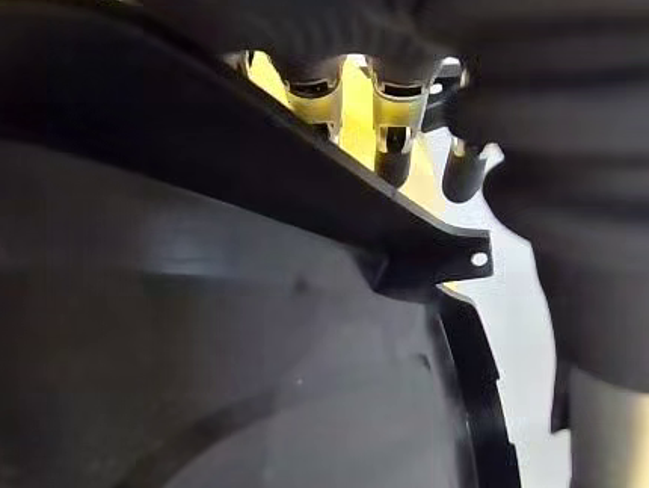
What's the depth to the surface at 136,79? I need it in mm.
Relative to the camera, the surface at 136,79 sits at a depth of 111 mm.

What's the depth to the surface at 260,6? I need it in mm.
Relative to the camera, the surface at 260,6 sits at a depth of 80 mm.

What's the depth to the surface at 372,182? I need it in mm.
Relative to the camera, the surface at 372,182 sits at a depth of 163 mm.

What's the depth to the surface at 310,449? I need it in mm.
Relative to the camera, the surface at 310,449 sits at a depth of 177 mm.

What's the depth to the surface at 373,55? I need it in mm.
Relative to the camera, the surface at 373,55 sits at a depth of 98 mm.

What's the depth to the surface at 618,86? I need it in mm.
Relative to the camera, the surface at 618,86 sits at a depth of 46 mm.

